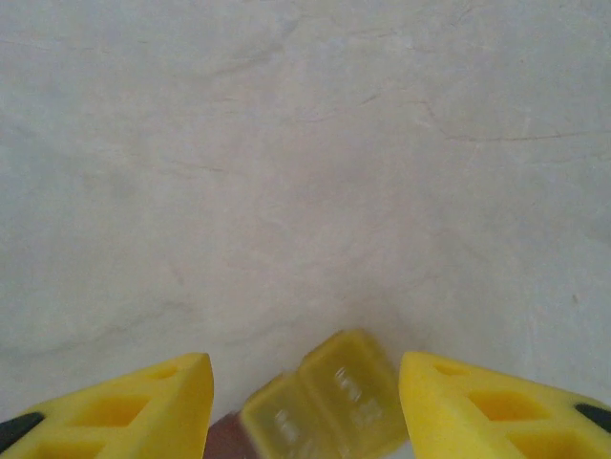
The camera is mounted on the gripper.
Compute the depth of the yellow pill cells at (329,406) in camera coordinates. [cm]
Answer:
13.4 centimeters
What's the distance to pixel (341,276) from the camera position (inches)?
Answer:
6.4 inches
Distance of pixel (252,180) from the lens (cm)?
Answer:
18.2 centimeters
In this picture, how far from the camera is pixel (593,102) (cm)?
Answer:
13.6 centimeters
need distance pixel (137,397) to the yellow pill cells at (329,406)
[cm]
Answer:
8.3 centimeters
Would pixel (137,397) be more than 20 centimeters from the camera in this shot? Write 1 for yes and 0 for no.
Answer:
0
